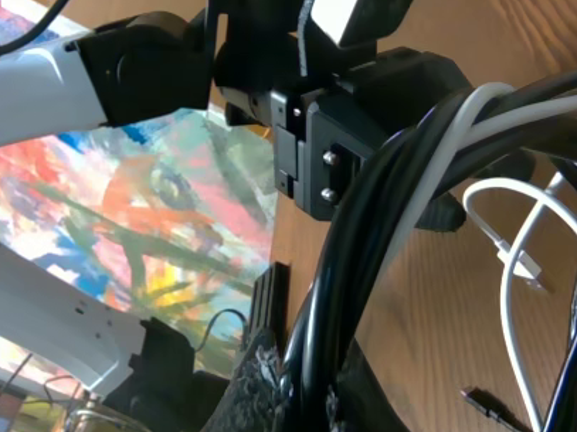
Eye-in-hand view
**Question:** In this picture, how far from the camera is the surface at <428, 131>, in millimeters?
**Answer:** 91 mm.

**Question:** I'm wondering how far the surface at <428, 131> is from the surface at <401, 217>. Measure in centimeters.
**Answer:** 2 cm.

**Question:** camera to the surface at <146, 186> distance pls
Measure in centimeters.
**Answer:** 107 cm.

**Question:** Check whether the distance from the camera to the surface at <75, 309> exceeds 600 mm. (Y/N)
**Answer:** N.

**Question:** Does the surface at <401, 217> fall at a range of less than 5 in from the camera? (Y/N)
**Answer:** Y.

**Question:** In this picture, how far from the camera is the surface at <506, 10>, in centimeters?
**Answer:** 45 cm.

